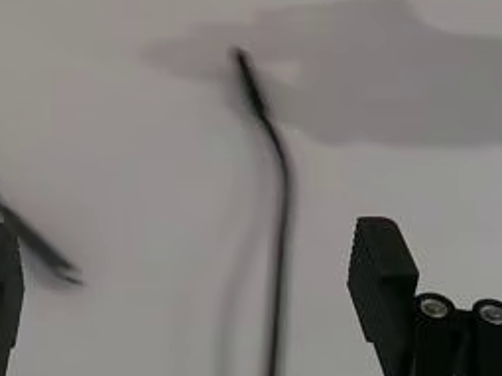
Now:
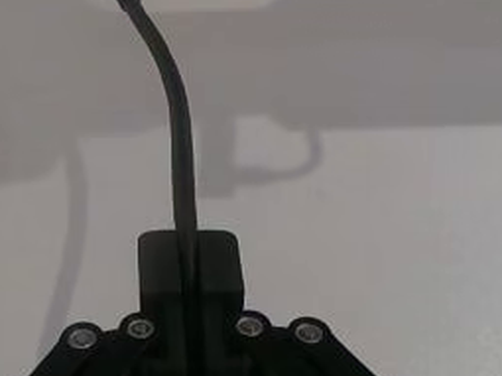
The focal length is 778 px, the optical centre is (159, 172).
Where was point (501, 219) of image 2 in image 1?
out of view
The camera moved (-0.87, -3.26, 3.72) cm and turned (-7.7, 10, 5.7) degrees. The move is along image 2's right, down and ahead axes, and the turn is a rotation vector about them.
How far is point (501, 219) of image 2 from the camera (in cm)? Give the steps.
Same point in image 1: out of view, so can't triangulate
Depth ≈ 23.5 cm
